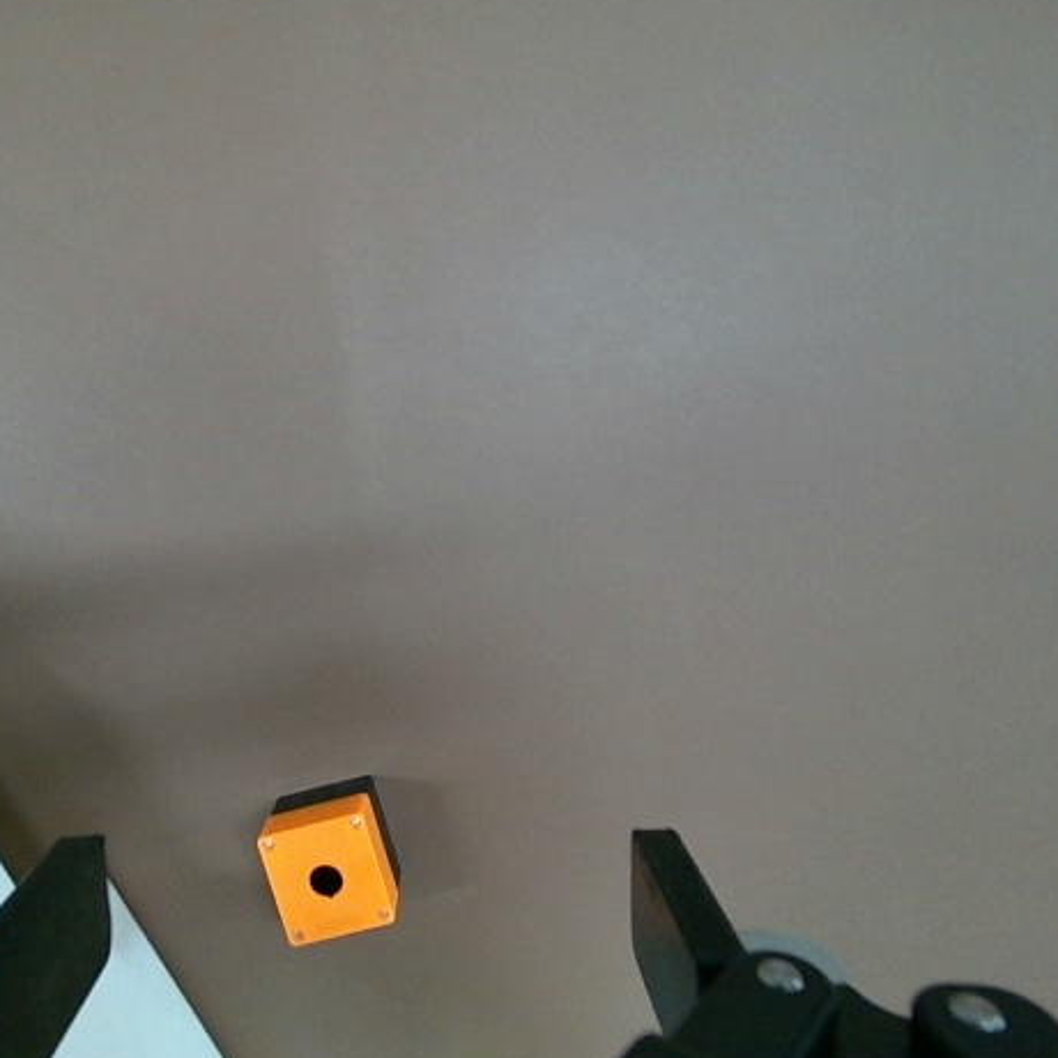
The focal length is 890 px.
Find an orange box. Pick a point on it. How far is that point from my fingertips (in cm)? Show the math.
Where the fingertips would meet: at (370, 845), depth ≈ 16.4 cm
Orange box: at (327, 856), depth ≈ 57.5 cm
Ahead = object depth - fingertip depth = 57.5 - 16.4 = 41.1 cm
Right of the fingertips ≈ -5.5 cm
Down from the fingertips ≈ 15.8 cm
Total distance = sqrt(ahead^2 + right^2 + down^2) = sqrt(41.1^2 + (-5.5)^2 + 15.8^2) = 44.4 cm
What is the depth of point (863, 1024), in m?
0.102
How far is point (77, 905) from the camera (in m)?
0.137
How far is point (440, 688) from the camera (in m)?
0.617
